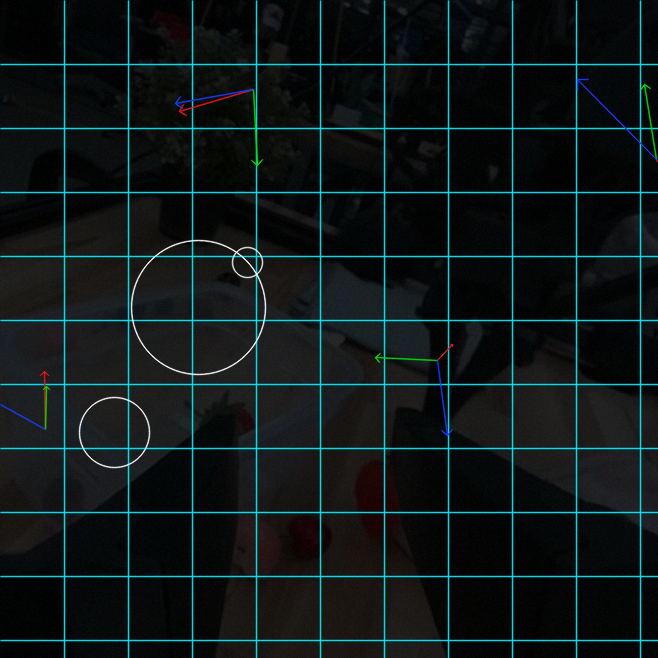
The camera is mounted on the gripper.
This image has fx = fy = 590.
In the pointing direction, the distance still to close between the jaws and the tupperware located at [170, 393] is 26 cm.
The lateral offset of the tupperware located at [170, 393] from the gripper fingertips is 7 cm to the left.
